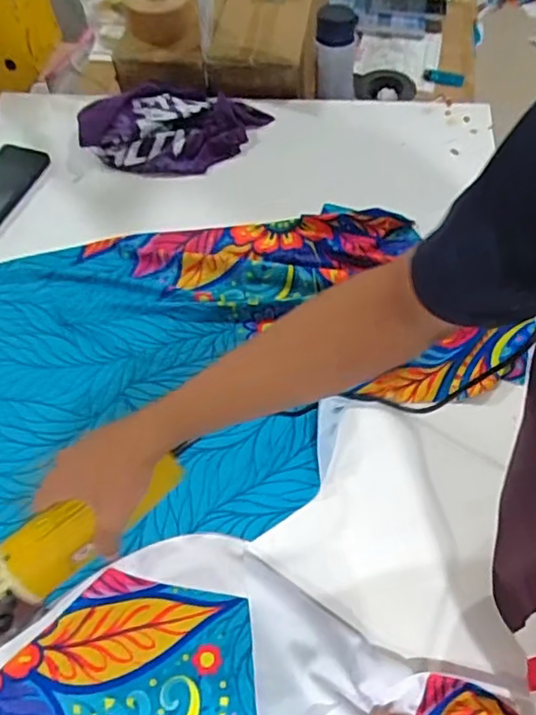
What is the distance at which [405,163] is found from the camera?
0.914 m

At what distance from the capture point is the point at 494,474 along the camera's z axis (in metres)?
0.624

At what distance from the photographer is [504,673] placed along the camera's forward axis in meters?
0.516

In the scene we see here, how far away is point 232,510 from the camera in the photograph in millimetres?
634

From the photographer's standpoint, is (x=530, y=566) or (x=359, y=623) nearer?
(x=530, y=566)

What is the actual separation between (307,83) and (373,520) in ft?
2.508

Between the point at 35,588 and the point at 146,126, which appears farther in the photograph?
the point at 146,126

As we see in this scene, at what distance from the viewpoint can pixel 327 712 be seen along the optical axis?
493 millimetres

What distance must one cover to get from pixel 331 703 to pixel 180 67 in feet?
3.230

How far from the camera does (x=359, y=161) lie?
0.930m

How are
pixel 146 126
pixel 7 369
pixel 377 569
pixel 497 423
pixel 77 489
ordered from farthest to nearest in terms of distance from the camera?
pixel 146 126, pixel 7 369, pixel 497 423, pixel 377 569, pixel 77 489

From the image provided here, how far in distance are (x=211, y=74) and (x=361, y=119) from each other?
295 mm

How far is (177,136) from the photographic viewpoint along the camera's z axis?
3.162 feet

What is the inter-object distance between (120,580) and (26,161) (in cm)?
68.4

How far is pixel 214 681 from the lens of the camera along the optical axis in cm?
53.7

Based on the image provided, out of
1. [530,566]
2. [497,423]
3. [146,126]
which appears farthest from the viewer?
[146,126]

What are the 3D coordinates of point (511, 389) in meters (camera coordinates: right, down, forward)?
(0.277, 0.037, 0.680)

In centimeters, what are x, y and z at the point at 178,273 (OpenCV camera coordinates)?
(-11.1, -10.4, 80.6)

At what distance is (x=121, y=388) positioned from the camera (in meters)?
0.727

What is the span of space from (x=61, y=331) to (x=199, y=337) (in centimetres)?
17.3

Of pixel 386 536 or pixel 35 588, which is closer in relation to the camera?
pixel 35 588

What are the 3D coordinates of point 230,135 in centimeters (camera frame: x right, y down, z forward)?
(-5.2, -32.9, 96.2)

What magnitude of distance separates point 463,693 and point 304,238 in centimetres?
56.1
